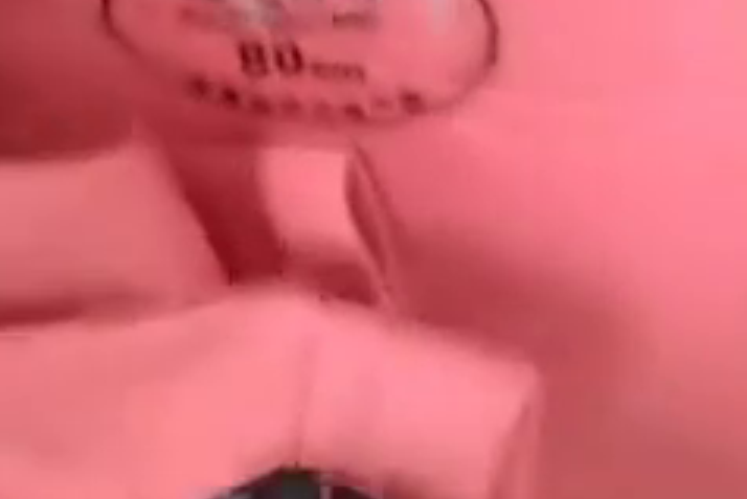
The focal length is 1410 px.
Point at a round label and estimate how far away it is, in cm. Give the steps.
Position in the image: (274, 17)
Opposite edges: (105, 17), (491, 17)
Span in the image = 491 − 105 = 386 px
Actual span ≈ 3.3 cm
Distance = focal length × actual span / span in the image = 1410 × 3.3 / 386 = 12.1 cm
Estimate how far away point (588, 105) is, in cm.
12.6
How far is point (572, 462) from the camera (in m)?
0.144
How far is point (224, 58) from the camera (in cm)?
12.2
